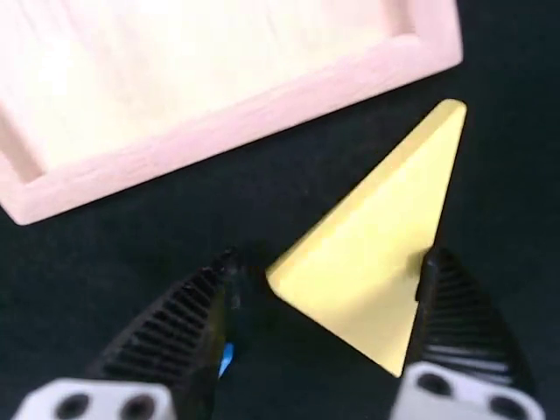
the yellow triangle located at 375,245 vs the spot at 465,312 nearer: The spot at 465,312.
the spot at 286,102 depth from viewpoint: 4.0 inches.
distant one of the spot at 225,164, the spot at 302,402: The spot at 302,402.
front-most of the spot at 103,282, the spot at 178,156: The spot at 178,156.
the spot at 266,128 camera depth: 4.1 inches.
